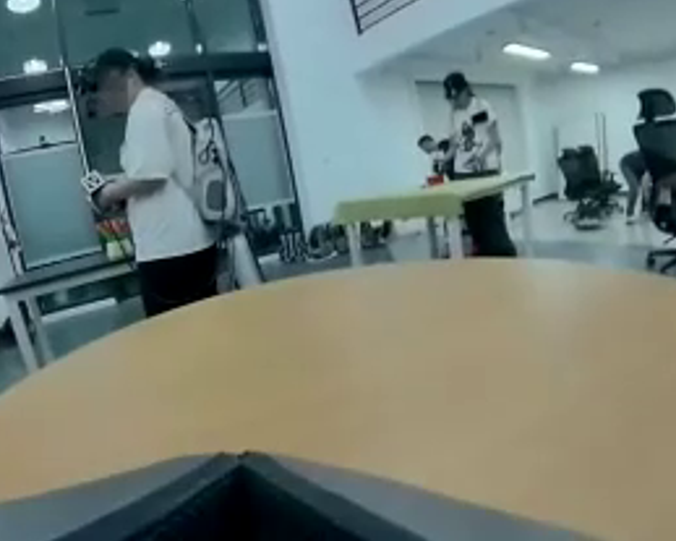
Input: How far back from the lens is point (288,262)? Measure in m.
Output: 5.251 m.
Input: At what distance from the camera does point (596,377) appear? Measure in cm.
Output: 35.5 cm.
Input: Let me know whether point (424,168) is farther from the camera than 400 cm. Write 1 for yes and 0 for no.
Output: 1
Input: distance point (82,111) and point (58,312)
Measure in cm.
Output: 241.4 cm.
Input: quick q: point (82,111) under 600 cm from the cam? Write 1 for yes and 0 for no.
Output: 1
